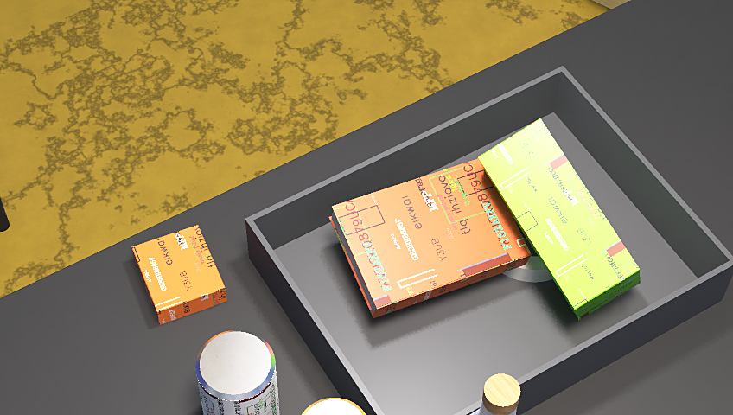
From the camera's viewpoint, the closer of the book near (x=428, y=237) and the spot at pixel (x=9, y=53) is the book near (x=428, y=237).
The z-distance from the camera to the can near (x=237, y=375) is 1.29 m.
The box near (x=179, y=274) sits 1.45 m from the camera.
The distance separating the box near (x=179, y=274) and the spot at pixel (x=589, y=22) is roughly 0.60 m.
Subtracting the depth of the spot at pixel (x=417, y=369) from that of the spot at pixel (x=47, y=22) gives 1.38 m.
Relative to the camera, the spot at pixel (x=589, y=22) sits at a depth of 1.69 m.
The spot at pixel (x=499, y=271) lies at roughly 1.45 m from the camera.
